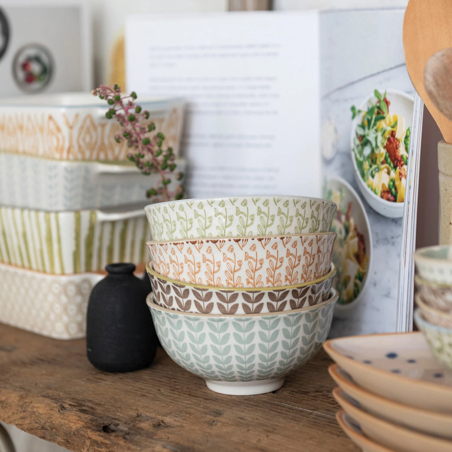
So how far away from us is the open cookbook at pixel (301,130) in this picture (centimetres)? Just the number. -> 71.0
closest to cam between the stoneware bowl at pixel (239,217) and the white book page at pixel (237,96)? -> stoneware bowl
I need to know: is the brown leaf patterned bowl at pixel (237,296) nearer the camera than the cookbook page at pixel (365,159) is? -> Yes
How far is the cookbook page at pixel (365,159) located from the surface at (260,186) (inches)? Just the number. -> 4.3
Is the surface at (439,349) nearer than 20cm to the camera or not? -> No
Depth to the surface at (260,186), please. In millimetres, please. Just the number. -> 732
